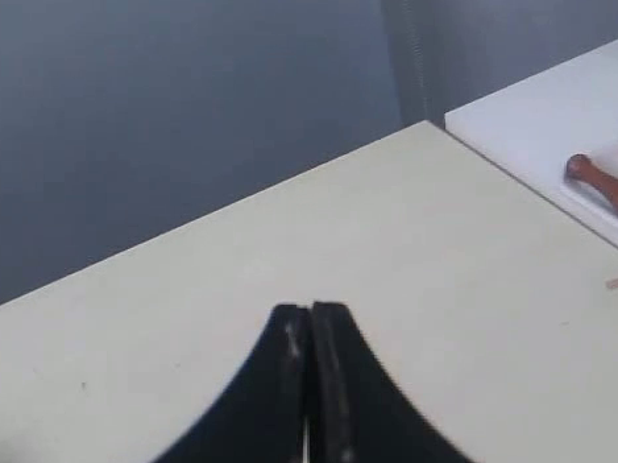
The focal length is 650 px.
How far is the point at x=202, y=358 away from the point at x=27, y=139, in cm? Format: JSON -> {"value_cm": 45.9}
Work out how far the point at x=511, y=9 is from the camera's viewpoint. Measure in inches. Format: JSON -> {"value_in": 40.5}
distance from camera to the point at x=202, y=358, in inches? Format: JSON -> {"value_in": 22.2}
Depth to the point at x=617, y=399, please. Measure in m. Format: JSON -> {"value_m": 0.437}
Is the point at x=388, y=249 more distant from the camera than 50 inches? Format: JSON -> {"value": false}
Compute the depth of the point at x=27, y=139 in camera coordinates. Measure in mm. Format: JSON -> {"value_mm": 850}
